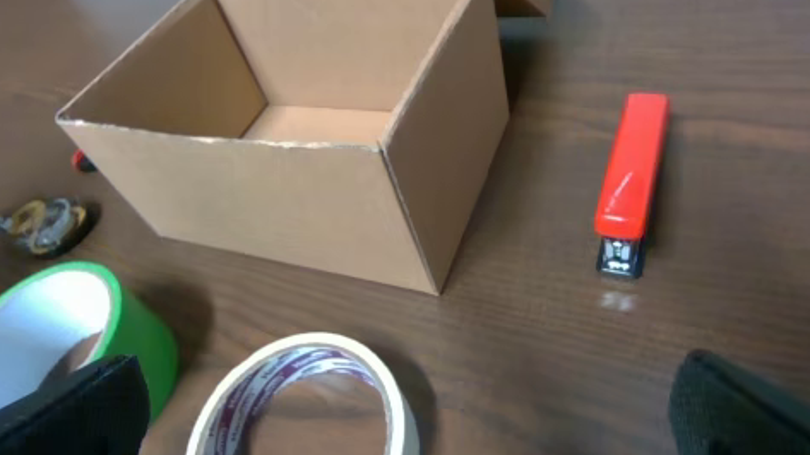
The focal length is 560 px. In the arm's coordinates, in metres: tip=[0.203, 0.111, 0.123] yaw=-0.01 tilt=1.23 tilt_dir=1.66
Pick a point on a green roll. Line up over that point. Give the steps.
Green roll: at (69, 310)
Spot straight below the gripper: below the picture
Gap right in the picture ≈ -0.213 m
Gap up in the picture ≈ 0.120 m
Picture right, in the arm's axes = (cos(yaw), sin(yaw)) = (cos(-0.01), sin(-0.01)) = (1.000, -0.010)
Picture up, in the arm's axes = (-sin(yaw), cos(yaw)) = (0.010, 1.000)
Move = gap right · picture right + gap up · picture up = -0.213 · (1.000, -0.010) + 0.120 · (0.010, 1.000) = (-0.212, 0.122) m
Target = tip + move = (0.203, 0.111) + (-0.212, 0.122) = (-0.009, 0.233) m
Distance to move = √((-0.212)² + 0.122²) = 0.245 m
Lined up before moving (within 0.02 m)? 0.245 ≥ 0.02, so no
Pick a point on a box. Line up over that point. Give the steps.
Box: at (290, 125)
Spot straight below the gripper: below the picture
Gap right in the picture ≈ -0.121 m
Gap up in the picture ≈ 0.273 m
Picture right, in the arm's axes = (cos(yaw), sin(yaw)) = (cos(-0.01), sin(-0.01)) = (1.000, -0.010)
Picture up, in the arm's axes = (-sin(yaw), cos(yaw)) = (0.010, 1.000)
Move = gap right · picture right + gap up · picture up = -0.121 · (1.000, -0.010) + 0.273 · (0.010, 1.000) = (-0.118, 0.274) m
Target = tip + move = (0.203, 0.111) + (-0.118, 0.274) = (0.085, 0.385) m
Distance to move = √((-0.118)² + 0.274²) = 0.298 m
Lined up before moving (within 0.02 m)? 0.298 ≥ 0.02, so no
